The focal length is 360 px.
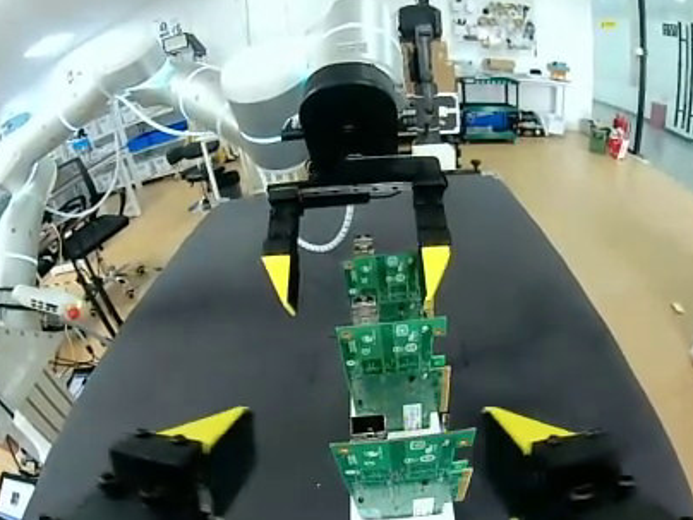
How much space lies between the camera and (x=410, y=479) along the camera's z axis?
0.159 meters

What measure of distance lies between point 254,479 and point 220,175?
2.402m

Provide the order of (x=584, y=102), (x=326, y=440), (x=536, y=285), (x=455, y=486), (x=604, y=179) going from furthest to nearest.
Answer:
(x=584, y=102)
(x=604, y=179)
(x=536, y=285)
(x=326, y=440)
(x=455, y=486)

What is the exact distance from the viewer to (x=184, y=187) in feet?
12.536

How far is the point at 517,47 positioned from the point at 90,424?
4.622 meters

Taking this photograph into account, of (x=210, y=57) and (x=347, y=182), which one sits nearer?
(x=347, y=182)

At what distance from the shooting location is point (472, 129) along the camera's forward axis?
3.532 meters

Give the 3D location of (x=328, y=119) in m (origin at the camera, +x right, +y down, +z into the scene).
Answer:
(-0.014, -0.099, 0.242)

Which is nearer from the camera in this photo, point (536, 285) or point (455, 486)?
point (455, 486)

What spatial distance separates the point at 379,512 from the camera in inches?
7.34

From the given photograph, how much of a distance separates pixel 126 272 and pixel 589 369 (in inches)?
109.98

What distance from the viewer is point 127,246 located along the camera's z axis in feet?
9.120

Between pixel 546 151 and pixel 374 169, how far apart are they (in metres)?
3.632

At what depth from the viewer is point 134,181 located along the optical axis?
424.7cm

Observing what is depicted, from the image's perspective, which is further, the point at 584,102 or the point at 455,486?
the point at 584,102

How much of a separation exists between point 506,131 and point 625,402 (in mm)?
3885

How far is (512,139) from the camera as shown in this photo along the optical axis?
3.521 metres

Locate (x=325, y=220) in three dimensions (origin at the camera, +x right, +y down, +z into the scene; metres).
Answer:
(-0.041, -0.075, 0.687)

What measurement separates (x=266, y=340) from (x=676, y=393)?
1.419 m

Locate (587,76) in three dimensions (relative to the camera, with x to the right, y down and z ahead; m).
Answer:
(2.907, -2.387, 3.358)

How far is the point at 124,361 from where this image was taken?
431mm

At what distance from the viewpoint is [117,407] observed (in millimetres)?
360

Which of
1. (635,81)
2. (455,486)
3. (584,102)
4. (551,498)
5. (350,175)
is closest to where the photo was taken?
(551,498)
